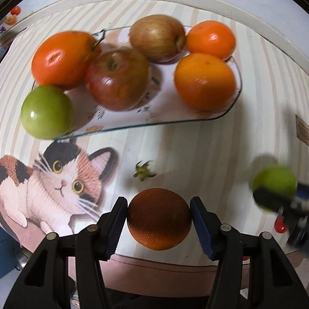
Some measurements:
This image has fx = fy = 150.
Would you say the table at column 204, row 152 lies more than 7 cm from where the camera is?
yes
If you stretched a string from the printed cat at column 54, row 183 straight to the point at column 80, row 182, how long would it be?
Close to 3.9 cm.
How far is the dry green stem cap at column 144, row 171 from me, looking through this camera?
About 15.5 cm from the camera.
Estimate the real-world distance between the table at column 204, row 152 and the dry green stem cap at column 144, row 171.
Estimated: 7.1 cm.
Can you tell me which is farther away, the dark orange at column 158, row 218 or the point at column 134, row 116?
The point at column 134, row 116 sits farther back.
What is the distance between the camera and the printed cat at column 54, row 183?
15.1 cm or so.
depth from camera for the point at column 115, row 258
The depth is 14.4 cm.
